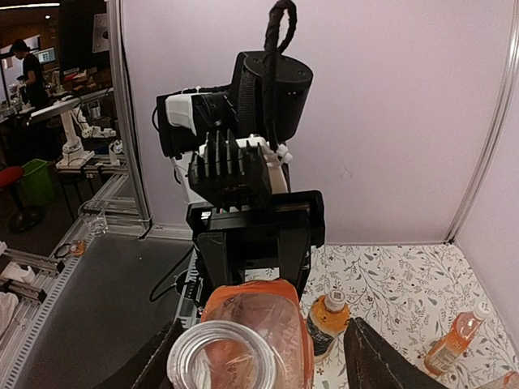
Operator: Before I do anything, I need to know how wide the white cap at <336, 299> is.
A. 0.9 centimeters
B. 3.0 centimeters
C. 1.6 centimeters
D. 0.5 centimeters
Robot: B.
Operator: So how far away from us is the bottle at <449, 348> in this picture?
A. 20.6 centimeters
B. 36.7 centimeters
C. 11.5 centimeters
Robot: B.
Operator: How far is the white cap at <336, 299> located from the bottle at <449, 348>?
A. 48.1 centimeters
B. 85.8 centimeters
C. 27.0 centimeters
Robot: C.
